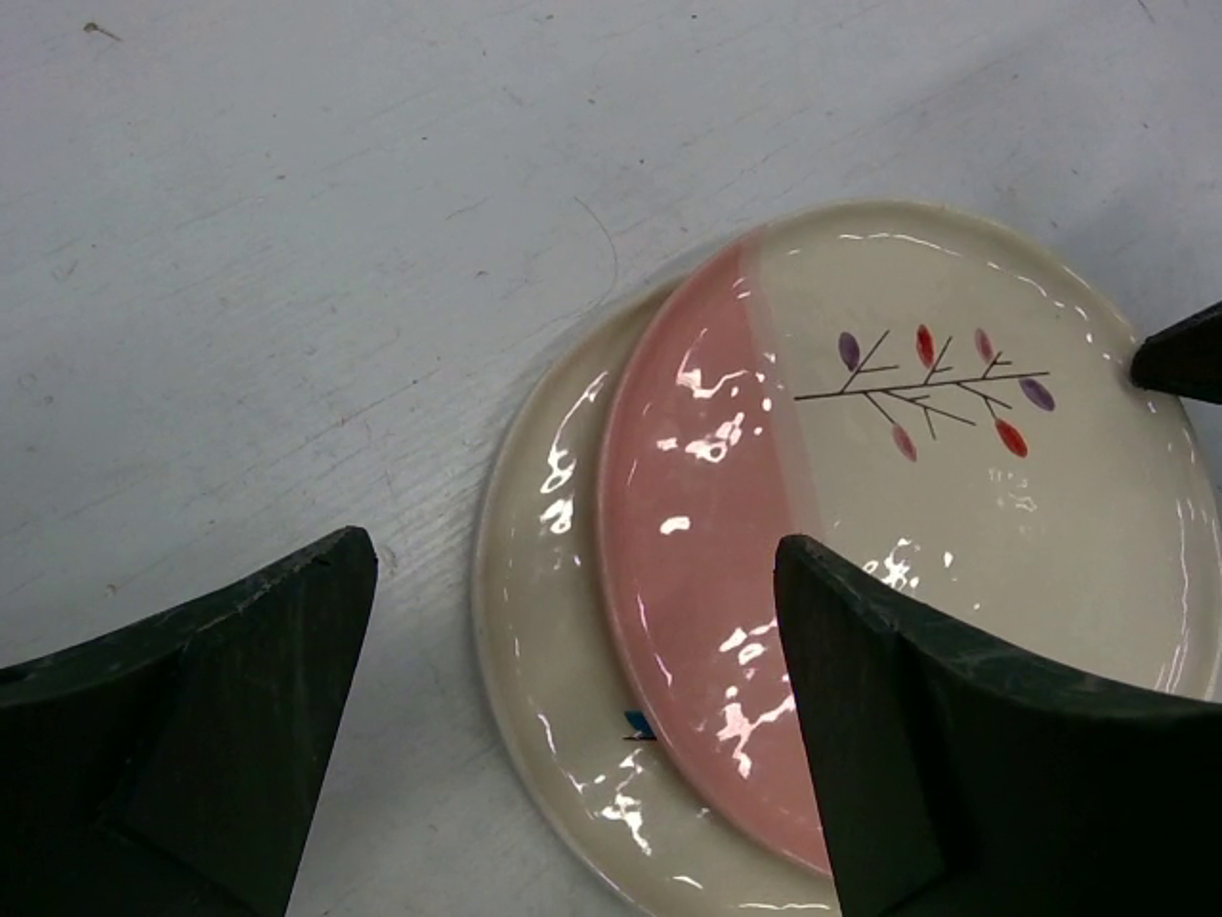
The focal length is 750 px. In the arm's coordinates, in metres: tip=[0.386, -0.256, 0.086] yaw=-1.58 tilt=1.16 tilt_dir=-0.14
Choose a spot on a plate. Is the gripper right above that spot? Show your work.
Plate: at (884, 381)
Spot straight below the gripper: (513, 584)
Error right in the image ≈ 0.114 m
Error up in the image ≈ 0.065 m
Image right, in the arm's axes = (cos(yaw), sin(yaw)) = (cos(-1.58), sin(-1.58)) = (-0.009, -1.000)
Image up, in the arm's axes = (-sin(yaw), cos(yaw)) = (1.000, -0.009)
Move = error right × image right + error up × image up = 0.114 × (-0.009, -1.000) + 0.065 × (1.000, -0.009) = (0.064, -0.115) m
Target = tip + move = (0.386, -0.256) + (0.064, -0.115) = (0.450, -0.371) m
Length of the move = √(0.064² + (-0.115)²) = 0.132 m
Lined up (within 0.02 m)? 0.132 ≥ 0.02, so no
